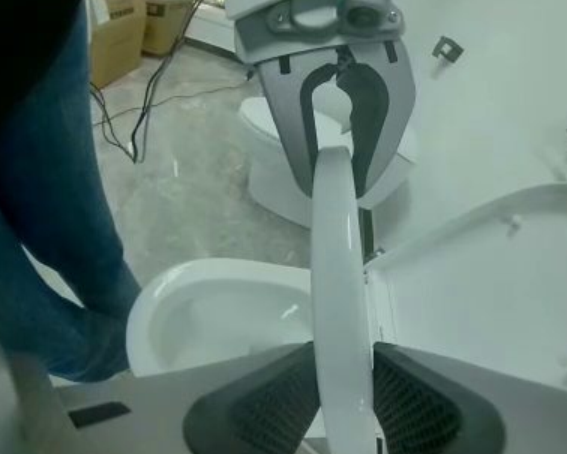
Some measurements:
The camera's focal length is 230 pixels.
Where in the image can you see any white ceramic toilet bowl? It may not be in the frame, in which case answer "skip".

213,303

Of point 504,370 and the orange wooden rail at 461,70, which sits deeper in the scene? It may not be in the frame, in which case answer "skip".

skip

